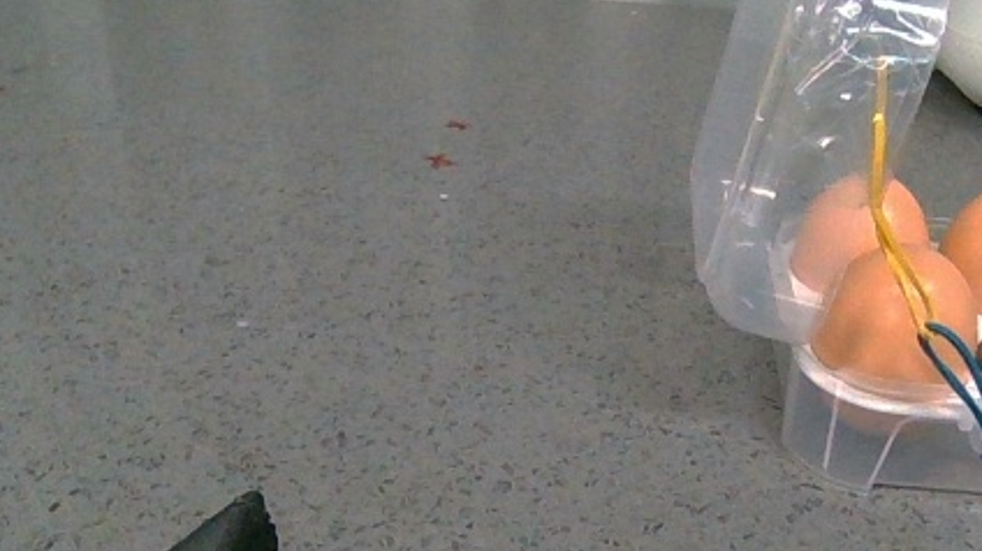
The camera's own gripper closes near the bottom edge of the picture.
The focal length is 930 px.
In this picture, the egg at column 834, row 232 is left of the gripper or right? Answer: Right.
The egg at column 834, row 232: still ahead of the fingertips after they advance 30 centimeters in the direction they face? Answer: No.
